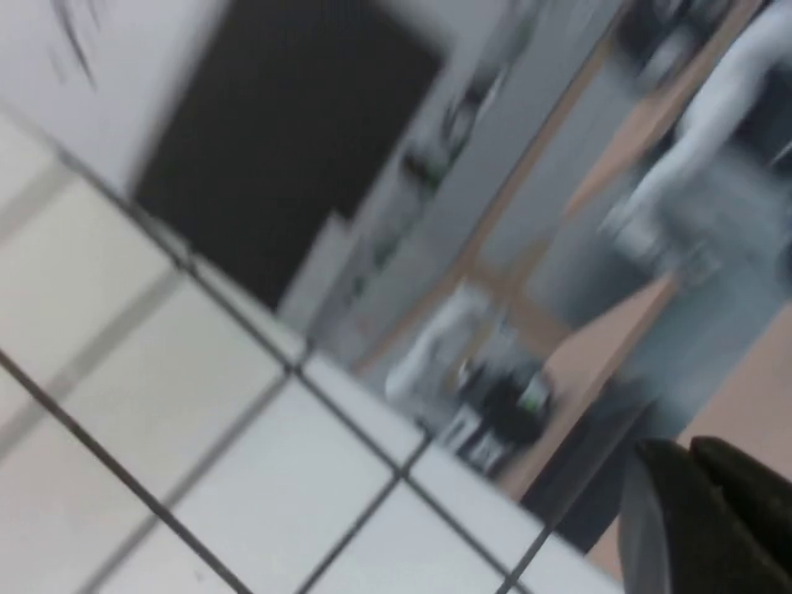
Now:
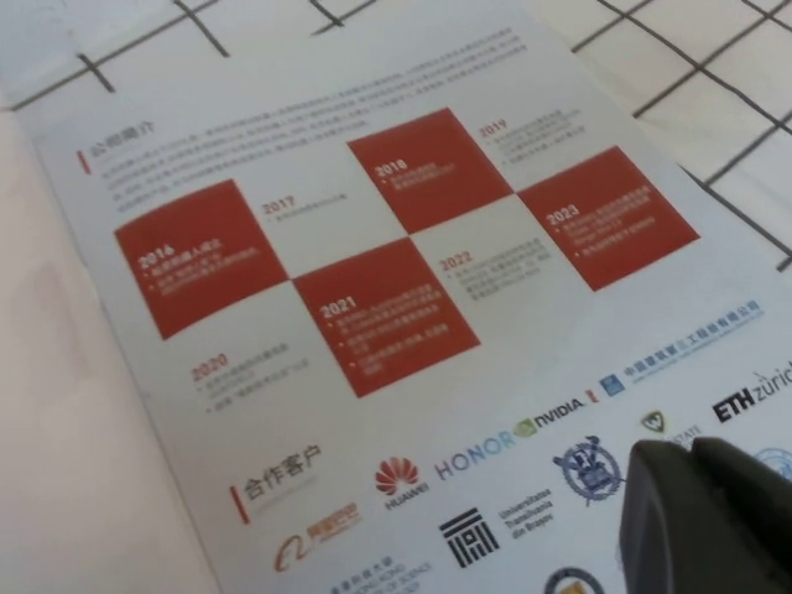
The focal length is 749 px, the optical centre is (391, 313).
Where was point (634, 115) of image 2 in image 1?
out of view
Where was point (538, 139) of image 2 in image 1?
out of view
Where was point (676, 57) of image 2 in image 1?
out of view
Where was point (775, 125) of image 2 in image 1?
out of view
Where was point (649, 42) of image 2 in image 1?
out of view
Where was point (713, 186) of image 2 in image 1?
out of view
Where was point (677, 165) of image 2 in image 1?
out of view
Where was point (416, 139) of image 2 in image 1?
out of view
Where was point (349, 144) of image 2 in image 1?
out of view
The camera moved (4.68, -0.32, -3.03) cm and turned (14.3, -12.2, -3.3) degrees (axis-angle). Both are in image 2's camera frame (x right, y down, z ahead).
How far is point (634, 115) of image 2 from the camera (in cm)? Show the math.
Same point in image 1: out of view, so can't triangulate
Estimated depth ≈ 33.4 cm
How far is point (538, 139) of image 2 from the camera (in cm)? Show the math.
Same point in image 1: out of view, so can't triangulate
Estimated depth ≈ 32.5 cm
